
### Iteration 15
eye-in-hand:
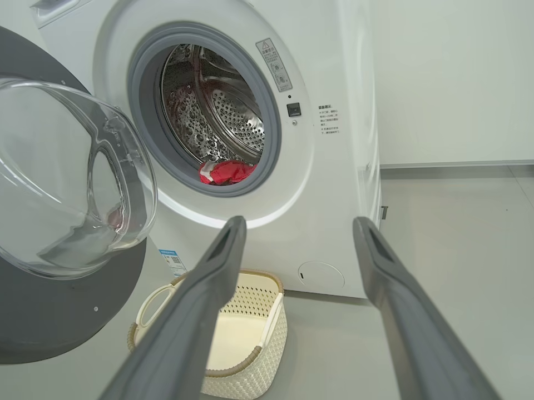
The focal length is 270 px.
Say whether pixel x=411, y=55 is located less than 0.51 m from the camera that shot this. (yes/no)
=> no
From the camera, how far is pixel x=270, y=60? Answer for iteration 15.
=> about 0.394 m
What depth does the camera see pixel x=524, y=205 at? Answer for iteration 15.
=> about 0.722 m

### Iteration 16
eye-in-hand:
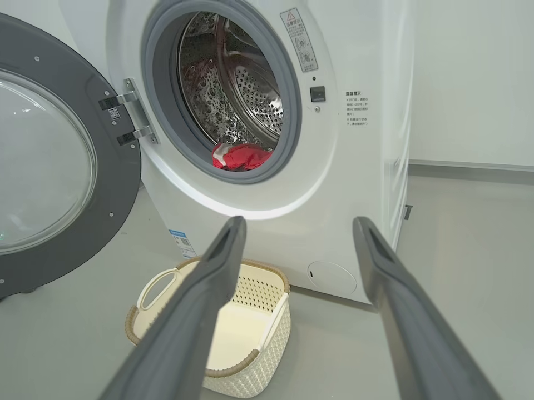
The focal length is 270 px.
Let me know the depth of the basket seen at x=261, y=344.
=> about 0.395 m
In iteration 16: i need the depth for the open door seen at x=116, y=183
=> about 0.540 m
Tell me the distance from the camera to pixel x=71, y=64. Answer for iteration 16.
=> about 0.450 m
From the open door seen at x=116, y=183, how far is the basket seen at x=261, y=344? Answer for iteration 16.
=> about 0.396 m
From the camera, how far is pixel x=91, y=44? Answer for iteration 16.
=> about 0.500 m
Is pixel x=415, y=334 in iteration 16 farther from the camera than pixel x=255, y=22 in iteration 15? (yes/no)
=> no
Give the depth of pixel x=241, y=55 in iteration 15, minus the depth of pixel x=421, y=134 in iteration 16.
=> -0.446 m
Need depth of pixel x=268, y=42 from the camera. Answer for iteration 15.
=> about 0.379 m
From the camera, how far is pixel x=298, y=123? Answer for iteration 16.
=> about 0.407 m
